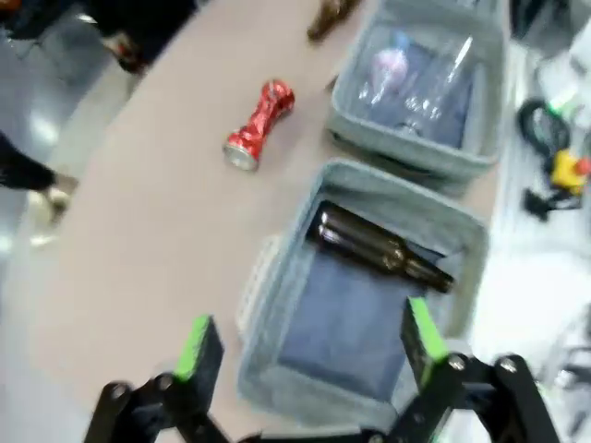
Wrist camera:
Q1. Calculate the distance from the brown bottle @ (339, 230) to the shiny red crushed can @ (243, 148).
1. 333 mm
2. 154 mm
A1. 2

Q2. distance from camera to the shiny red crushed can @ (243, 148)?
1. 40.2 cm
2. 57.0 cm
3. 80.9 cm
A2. 1

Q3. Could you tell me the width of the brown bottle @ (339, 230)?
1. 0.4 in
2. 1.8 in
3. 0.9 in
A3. 2

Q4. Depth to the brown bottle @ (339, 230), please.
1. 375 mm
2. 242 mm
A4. 1

